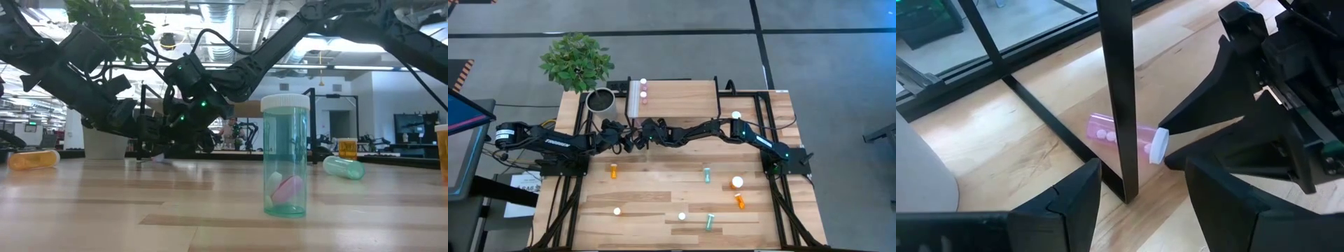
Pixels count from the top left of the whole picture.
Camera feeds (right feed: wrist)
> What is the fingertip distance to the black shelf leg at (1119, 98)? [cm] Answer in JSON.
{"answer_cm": 4.9}
